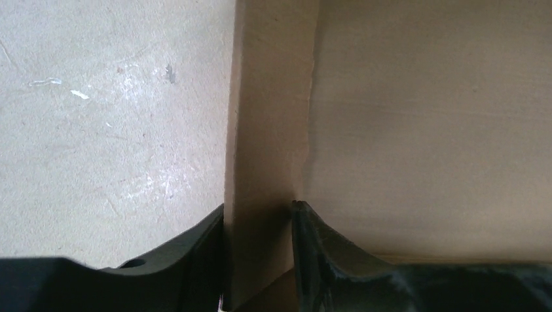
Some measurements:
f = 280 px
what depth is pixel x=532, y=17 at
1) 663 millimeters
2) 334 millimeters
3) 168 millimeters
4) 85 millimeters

3

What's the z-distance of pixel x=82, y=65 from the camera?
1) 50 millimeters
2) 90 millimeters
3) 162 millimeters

3

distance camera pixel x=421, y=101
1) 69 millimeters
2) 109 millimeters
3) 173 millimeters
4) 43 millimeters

3

